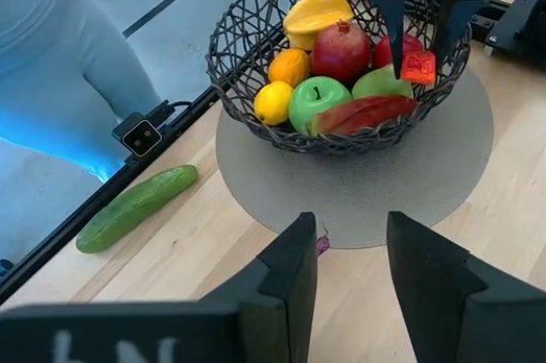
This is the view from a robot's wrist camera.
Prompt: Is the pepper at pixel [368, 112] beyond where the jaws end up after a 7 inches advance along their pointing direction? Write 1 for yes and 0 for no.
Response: 1

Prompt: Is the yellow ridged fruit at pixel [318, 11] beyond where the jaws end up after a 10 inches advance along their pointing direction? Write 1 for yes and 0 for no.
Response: 1

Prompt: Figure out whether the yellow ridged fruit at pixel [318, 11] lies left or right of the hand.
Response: Left

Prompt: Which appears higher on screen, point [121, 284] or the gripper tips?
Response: The gripper tips

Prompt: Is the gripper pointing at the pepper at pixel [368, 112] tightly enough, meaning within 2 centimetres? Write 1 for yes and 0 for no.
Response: 0

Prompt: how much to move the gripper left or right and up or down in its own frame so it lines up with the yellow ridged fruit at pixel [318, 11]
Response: Left: 0.7 inches and up: 4.1 inches

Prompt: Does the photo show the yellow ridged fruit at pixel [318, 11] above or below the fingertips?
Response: Above

